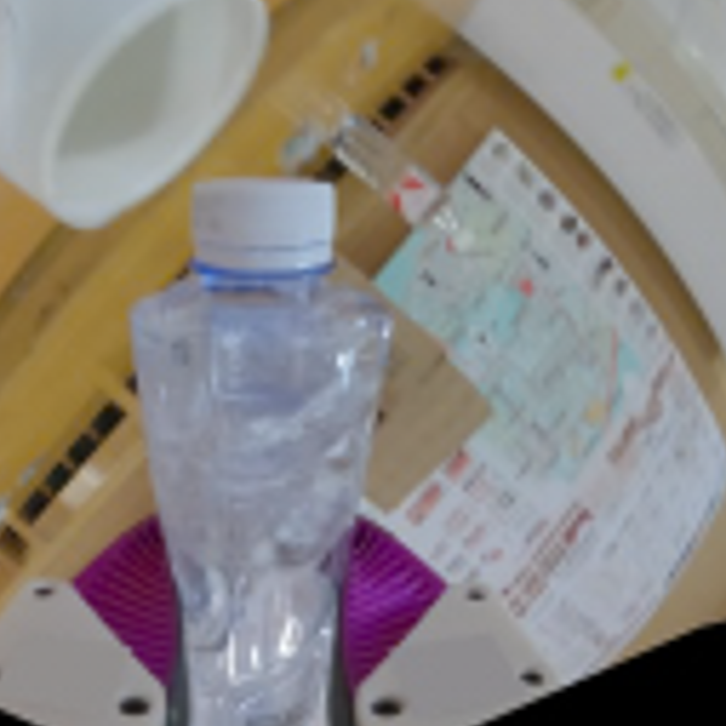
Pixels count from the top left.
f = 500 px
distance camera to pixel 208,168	0.32 meters
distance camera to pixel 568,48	0.67 meters
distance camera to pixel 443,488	0.89 meters
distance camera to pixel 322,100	0.42 meters
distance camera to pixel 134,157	0.14 meters
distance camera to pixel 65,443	0.64 meters
